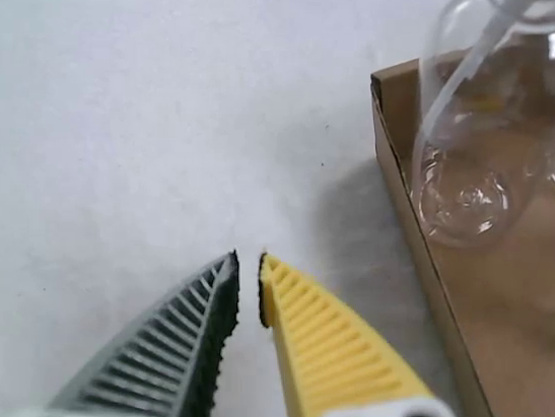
the surface at (546, 370) camera depth ... 15.4cm.
the surface at (81, 326) camera depth ... 19.7cm.
the surface at (252, 289) camera depth ... 18.9cm.
the surface at (244, 407) camera depth ... 16.9cm.
